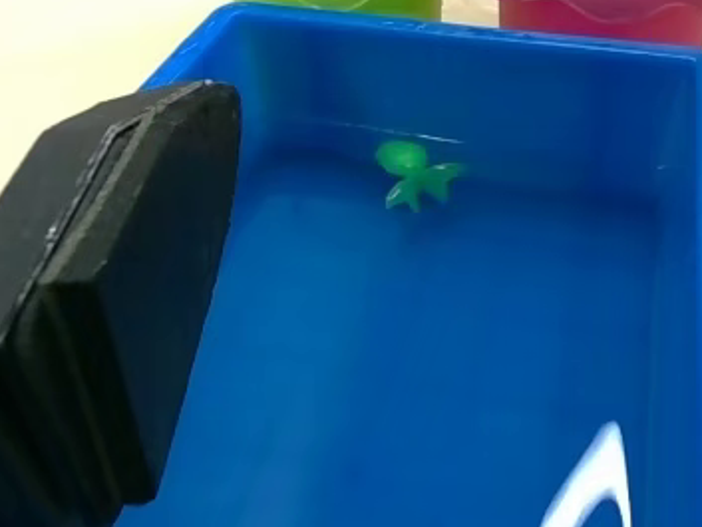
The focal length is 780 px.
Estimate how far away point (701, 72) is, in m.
0.265
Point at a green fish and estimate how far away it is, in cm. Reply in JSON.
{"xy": [402, 158], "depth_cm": 31.1}
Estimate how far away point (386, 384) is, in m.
0.247
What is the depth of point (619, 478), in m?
0.217
